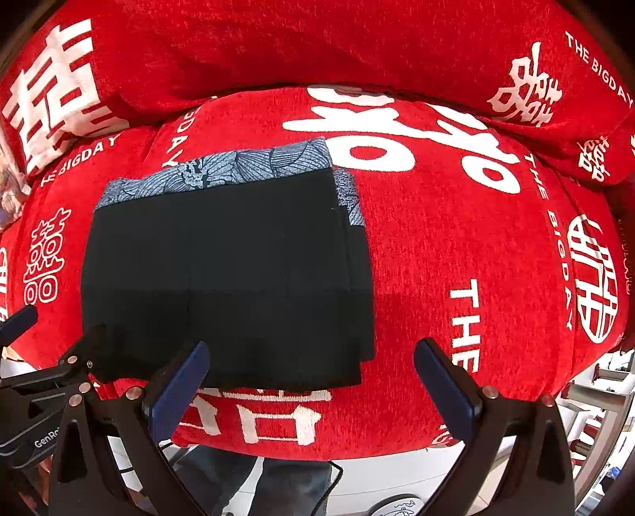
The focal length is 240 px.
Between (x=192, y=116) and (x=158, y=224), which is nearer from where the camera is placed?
(x=158, y=224)

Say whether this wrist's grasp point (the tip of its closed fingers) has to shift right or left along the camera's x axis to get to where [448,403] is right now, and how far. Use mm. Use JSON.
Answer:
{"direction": "right", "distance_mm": 51}

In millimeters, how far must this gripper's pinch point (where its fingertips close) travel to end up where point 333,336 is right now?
38

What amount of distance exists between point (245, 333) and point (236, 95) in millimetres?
361

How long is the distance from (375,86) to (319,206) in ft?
0.955

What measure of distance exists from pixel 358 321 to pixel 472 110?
1.429 feet

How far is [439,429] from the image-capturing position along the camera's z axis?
220mm

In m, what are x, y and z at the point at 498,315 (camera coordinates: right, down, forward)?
(0.226, 0.054, 0.228)

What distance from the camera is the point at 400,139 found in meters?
0.279

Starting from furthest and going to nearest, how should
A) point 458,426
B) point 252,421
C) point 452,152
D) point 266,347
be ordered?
point 452,152 → point 252,421 → point 266,347 → point 458,426

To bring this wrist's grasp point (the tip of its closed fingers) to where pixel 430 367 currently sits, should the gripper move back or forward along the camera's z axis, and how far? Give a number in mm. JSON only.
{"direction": "back", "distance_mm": 38}

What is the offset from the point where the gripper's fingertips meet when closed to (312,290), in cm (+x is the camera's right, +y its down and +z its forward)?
(0.0, -2.3, 3.8)

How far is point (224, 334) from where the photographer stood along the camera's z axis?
6.31 inches

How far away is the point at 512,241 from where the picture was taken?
0.809 ft

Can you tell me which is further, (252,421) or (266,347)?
(252,421)

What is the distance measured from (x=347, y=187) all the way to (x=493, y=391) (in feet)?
0.602

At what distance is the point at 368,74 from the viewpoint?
0.268 meters

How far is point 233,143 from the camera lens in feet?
0.929

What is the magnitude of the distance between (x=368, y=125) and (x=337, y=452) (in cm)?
41.9

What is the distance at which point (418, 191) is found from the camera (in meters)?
0.259

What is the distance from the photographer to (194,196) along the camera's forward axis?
18.7 centimetres

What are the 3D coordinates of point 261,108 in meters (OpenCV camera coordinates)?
(-0.073, -0.238, 0.296)

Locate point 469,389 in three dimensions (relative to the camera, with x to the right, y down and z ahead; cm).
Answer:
(5.6, 4.2, 6.6)

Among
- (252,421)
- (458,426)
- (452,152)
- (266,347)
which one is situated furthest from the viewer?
(452,152)

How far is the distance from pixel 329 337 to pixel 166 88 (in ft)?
1.451

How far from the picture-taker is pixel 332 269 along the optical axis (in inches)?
6.72

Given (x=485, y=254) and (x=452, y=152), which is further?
(x=452, y=152)
